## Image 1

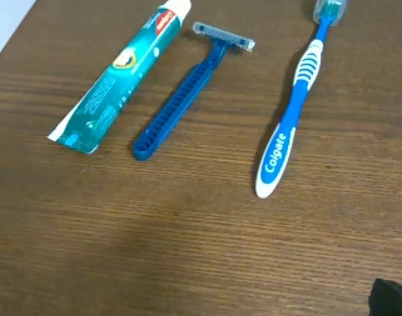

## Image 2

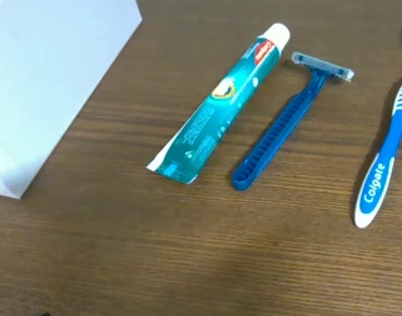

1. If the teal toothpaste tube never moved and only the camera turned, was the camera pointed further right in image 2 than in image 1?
no
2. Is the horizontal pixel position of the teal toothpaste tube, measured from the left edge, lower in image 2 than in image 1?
no
